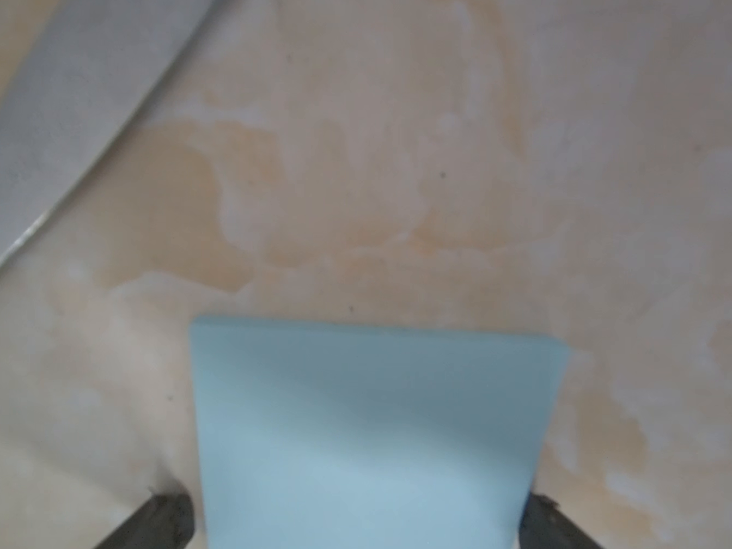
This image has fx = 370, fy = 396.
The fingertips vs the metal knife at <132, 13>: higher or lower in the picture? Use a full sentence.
In the picture, the fingertips appear lower than the metal knife at <132, 13>.

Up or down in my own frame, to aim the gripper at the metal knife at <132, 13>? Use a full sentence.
For pointing at the metal knife at <132, 13>, the required vertical shift in the tool frame is up.

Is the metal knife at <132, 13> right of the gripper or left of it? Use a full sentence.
The metal knife at <132, 13> is positioned to the gripper's left.

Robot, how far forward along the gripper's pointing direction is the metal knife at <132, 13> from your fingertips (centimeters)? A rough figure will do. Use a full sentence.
In the gripper's forward direction, the gap from the tips to the metal knife at <132, 13> measures 1 centimeter.

